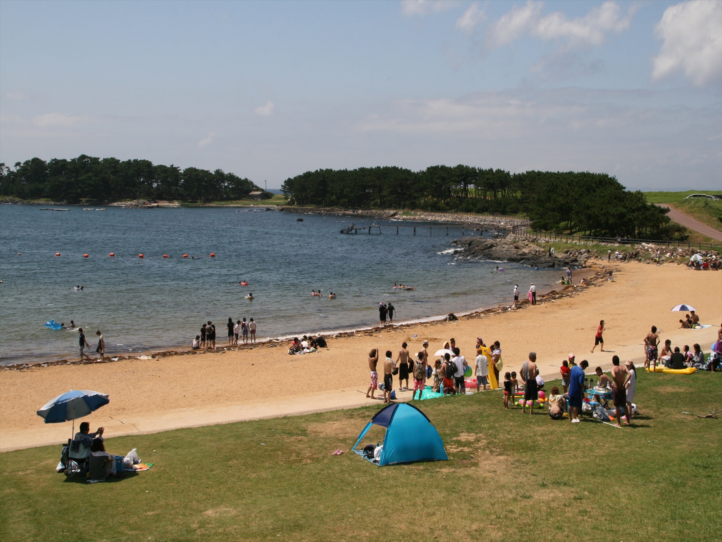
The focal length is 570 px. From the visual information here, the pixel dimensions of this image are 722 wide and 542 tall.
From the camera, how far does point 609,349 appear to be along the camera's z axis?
2284 cm

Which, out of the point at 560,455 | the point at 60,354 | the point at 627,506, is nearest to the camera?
the point at 627,506

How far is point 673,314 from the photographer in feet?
97.8

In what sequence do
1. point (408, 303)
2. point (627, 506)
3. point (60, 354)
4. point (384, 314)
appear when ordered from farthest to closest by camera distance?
point (408, 303), point (384, 314), point (60, 354), point (627, 506)

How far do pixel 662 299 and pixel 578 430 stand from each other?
26.5 m

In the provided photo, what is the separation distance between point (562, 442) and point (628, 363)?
3154 millimetres

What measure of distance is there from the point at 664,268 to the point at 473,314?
23.8 metres

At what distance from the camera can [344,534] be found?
26.6 ft

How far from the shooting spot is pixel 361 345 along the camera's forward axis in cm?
2672

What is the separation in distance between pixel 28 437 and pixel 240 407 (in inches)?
219

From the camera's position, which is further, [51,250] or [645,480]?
[51,250]

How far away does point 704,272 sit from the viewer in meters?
44.6

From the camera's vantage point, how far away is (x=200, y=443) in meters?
12.8

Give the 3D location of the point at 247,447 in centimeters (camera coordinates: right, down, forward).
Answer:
(-244, 380, 1220)

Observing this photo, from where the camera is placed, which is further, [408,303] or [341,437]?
[408,303]

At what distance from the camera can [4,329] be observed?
3080 cm

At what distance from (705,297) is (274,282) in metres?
32.0

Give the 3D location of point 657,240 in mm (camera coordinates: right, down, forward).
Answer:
(31615, -3246, 60375)

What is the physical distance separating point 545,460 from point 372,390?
264 inches

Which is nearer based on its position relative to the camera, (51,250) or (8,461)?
(8,461)

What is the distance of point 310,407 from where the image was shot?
651 inches

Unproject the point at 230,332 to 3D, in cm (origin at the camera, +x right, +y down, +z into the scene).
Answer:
(-653, 309, 2841)

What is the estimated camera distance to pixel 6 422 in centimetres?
1648
